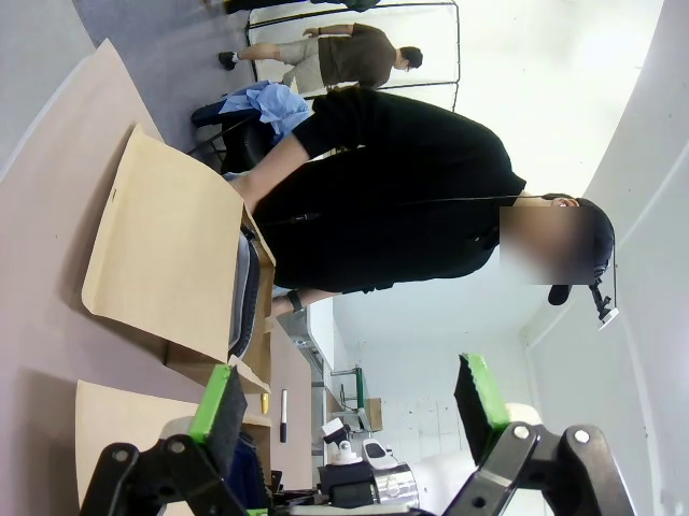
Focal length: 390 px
### Measure how far point (x=492, y=440) and point (x=506, y=122) are from each other. Use m.
3.20 m

### Of point (x=218, y=38) and point (x=287, y=458), which sits deeper in the scene?
point (x=218, y=38)

### In this photo, does point (x=506, y=122) lie less than 1.7 m from the point the shot was taken from? Write 1 for yes and 0 for no.
0

### Which is farther out, point (x=53, y=191) or point (x=167, y=88)?
point (x=167, y=88)

### how far away is point (x=492, y=440) from the camera in this shot
Use m.
0.10 m

